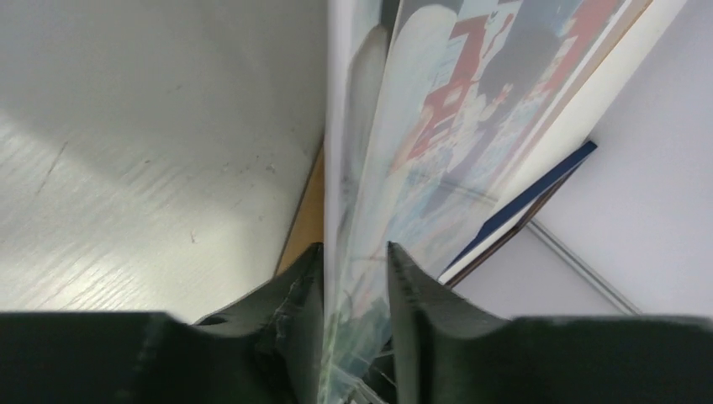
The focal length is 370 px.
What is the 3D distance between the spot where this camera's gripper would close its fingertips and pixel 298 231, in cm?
4.1

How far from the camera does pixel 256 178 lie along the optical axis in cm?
13.8

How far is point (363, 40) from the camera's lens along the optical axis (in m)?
0.115

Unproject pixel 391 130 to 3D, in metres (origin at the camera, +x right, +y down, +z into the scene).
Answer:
(0.013, -0.033, 0.159)

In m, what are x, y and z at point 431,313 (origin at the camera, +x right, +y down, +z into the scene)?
(0.014, 0.022, 0.074)

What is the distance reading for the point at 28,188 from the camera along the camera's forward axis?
89mm

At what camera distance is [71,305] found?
0.125 m

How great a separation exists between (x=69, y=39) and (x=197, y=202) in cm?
6.3

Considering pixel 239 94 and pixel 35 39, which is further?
pixel 239 94

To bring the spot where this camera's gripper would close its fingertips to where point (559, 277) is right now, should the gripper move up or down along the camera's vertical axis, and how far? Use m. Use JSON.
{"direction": "down", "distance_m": 0.160}

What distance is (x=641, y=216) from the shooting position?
2.207ft

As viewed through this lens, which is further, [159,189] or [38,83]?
[159,189]

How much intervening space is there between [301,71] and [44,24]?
0.205ft

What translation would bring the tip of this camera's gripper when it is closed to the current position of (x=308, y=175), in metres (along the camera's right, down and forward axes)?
(-0.021, -0.031, 0.005)

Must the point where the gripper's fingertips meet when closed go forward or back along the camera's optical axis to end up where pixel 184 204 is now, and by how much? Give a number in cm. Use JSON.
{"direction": "back", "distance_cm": 2.4}

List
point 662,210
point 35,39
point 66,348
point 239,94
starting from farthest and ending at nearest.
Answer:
point 662,210 > point 239,94 > point 35,39 > point 66,348

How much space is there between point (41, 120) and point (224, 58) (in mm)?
44

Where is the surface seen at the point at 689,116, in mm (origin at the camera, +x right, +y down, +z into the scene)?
(461, -125, 506)

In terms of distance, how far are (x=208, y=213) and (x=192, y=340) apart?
0.350ft

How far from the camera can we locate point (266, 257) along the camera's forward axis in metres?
0.184

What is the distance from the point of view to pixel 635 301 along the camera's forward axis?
2.760 ft

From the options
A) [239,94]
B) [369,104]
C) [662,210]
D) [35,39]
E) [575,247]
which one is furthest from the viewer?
[575,247]

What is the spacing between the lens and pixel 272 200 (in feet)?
0.505

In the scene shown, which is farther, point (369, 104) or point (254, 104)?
point (369, 104)

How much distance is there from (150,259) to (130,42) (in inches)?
3.19

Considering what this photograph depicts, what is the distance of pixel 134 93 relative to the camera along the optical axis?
8.9cm

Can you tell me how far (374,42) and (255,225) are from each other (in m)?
0.089
